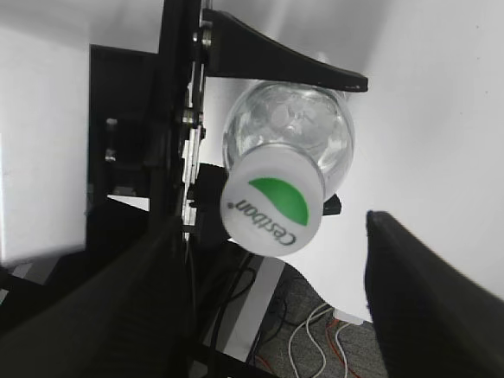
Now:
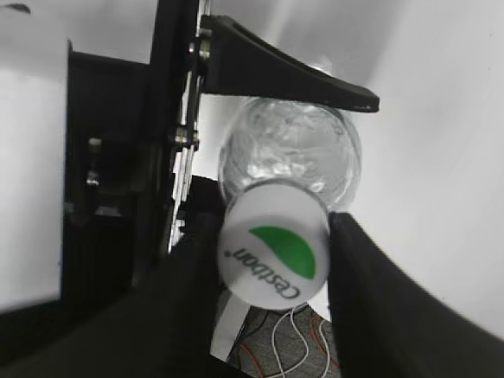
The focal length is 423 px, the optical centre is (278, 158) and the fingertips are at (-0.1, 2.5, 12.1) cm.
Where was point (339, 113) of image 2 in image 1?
[332, 95]
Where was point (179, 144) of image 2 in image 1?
[186, 124]
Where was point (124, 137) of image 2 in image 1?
[138, 115]
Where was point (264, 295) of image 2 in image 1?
[263, 243]
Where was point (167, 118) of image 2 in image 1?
[174, 103]
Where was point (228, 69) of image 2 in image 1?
[229, 54]
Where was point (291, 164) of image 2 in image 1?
[288, 135]
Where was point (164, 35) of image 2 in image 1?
[170, 27]
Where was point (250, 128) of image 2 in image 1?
[250, 110]
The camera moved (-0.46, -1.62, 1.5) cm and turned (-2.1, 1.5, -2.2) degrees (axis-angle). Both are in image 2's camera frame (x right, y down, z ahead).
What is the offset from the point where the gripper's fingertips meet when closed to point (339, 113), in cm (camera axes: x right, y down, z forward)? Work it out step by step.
In image 1: (332, 95)
Lens distortion: small
Without the rotation = (332, 95) rotated by (2.1, -1.5, 2.2) degrees = (324, 81)
Shift in y = 81 - 113 = -32 px
Pixels from centre = 81 - 158 = -77 px
Depth = (focal length × move down - pixels from centre × move ahead) / shift = (423 × (-1.62) - (-77) × 1.5) / (-32) = (-685.26 - (-115.5)) / (-32) = -569.76 / (-32) = 17.8 cm
Right of the camera = (x - centre x) × depth / focal length = (339 - 278) × 17.8 / 423 = 2.6 cm
Down from the camera = (y - centre y) × depth / focal length = (113 - 158) × 17.8 / 423 = -1.9 cm
From the fingertips = (right, down, depth) - fingertips = (2.6, -1.9, 17.8) - (-0.1, 2.5, 12.1) = (2.7, -4.4, 5.7) cm
Between the fingers? no
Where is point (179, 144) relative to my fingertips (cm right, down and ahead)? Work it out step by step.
In image 1: (186, 124)
Lens distortion: small
Without the rotation = (186, 124) rotated by (2.1, -1.5, 2.2) degrees = (176, 104)
Shift in y = 104 - 144 = -40 px
Pixels from centre = 104 - 158 = -54 px
Depth = (focal length × move down - pixels from centre × move ahead) / shift = (423 × (-1.62) - (-54) × 1.5) / (-40) = (-685.26 - (-81)) / (-40) = -604.26 / (-40) = 15.1 cm
Right of the camera = (x - centre x) × depth / focal length = (179 - 278) × 15.1 / 423 = -3.5 cm
Down from the camera = (y - centre y) × depth / focal length = (144 - 158) × 15.1 / 423 = -0.5 cm
From the fingertips = (right, down, depth) - fingertips = (-3.5, -0.5, 15.1) - (-0.1, 2.5, 12.1) = (-3.4, -3.0, 3.0) cm
Between the fingers? no
